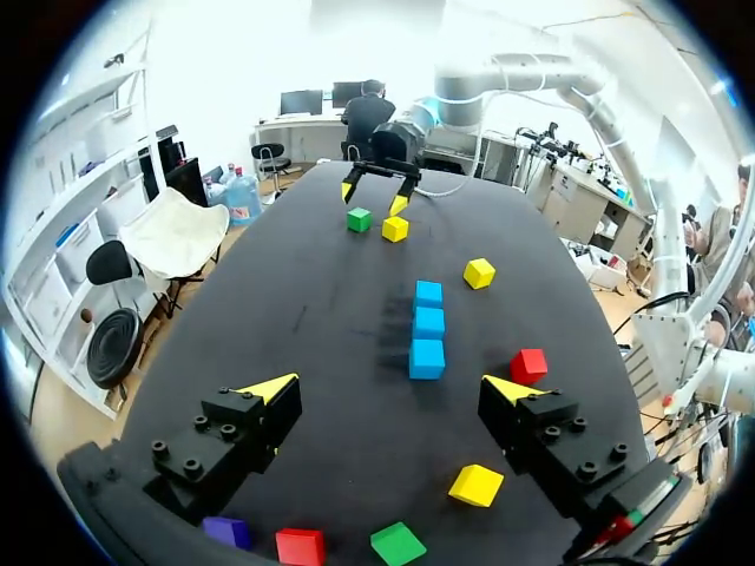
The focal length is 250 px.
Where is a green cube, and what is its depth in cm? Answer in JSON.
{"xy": [358, 218], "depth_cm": 40.6}
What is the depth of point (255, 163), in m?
2.304
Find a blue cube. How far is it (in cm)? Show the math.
Pixel: (426, 354)
Opposite edges: (409, 359), (444, 359)
Size in the image = 444 − 409 = 35 px
Actual size ≈ 3.3 cm
Distance = focal length × actual size / size in the image = 250 × 3.3 / 35 = 23.6 cm
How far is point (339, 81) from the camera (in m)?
2.074
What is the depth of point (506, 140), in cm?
203.5
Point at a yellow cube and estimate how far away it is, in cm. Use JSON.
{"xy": [478, 274], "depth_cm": 32.8}
